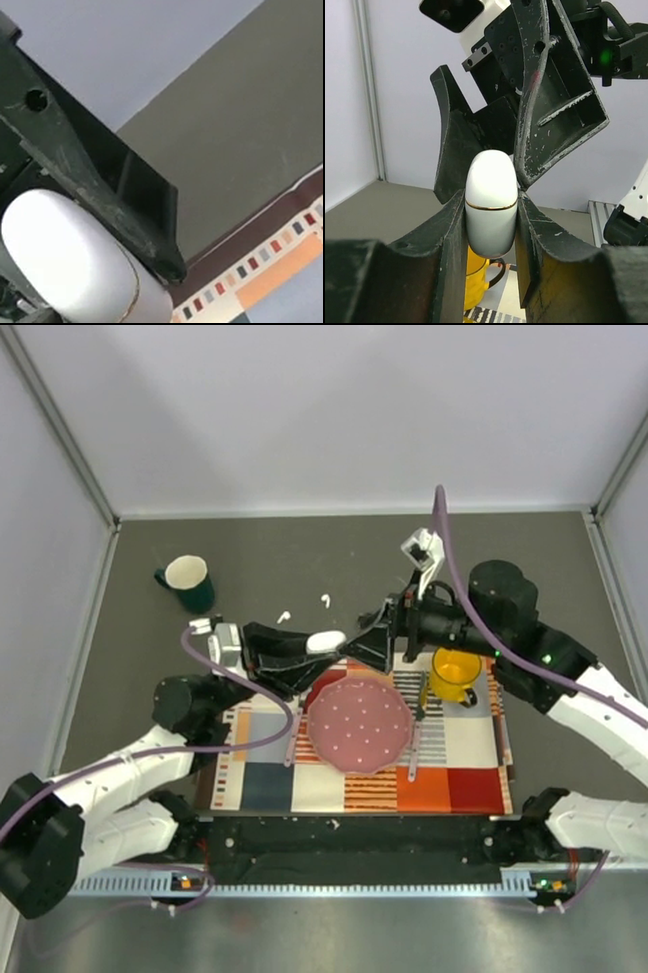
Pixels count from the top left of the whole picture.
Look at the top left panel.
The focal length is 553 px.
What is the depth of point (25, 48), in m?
0.675
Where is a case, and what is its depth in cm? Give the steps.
Position in the image: (87, 267)
Edges: (49, 305), (114, 239)
Size in the image = sqrt((114 - 49)^2 + (305 - 239)^2) = 93 px
True size ≈ 2.4 cm
Depth = focal length * true size / size in the image = 553 * 2.4 / 93 = 14.3 cm
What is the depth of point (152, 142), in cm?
70.2
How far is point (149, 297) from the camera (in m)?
0.149
